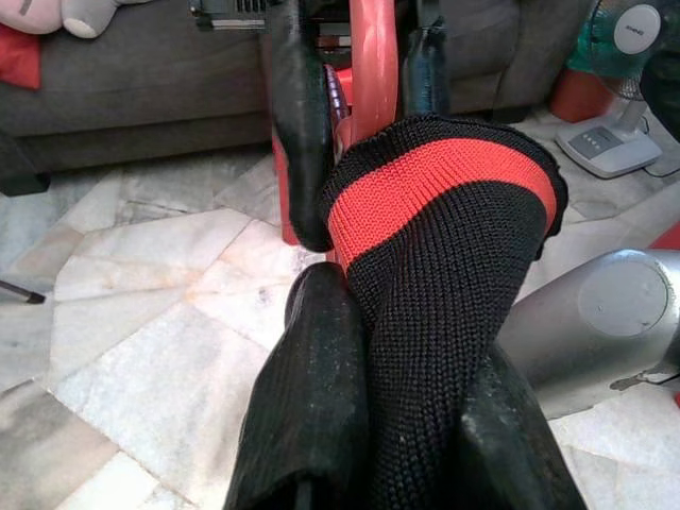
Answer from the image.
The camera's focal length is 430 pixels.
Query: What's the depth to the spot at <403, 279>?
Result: About 0.068 metres.
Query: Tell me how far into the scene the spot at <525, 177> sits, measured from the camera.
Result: About 0.081 metres.
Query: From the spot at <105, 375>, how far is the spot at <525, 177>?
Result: About 1.065 metres.
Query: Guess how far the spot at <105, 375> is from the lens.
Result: About 0.943 metres.
